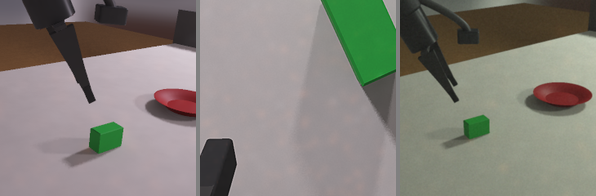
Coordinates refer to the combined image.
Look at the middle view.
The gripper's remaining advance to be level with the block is 7.0 cm.
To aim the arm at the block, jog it 0.9 cm right and 0.8 cm up.
